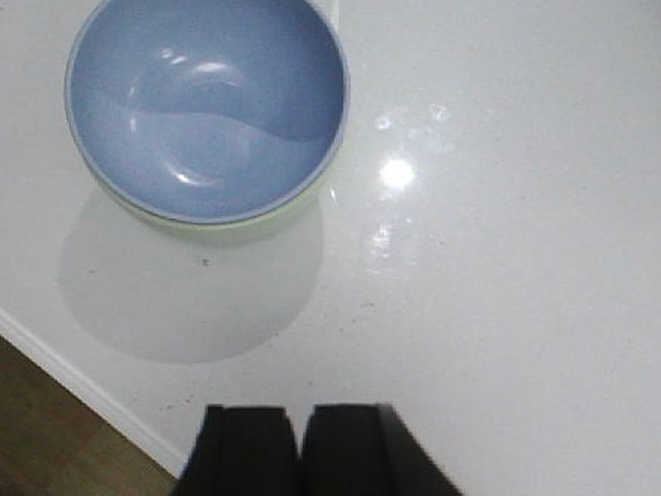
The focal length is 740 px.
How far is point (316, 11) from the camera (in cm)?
36.8
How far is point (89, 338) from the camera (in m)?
0.382
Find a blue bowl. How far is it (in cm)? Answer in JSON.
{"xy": [208, 74], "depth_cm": 41.7}
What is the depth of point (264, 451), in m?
0.103
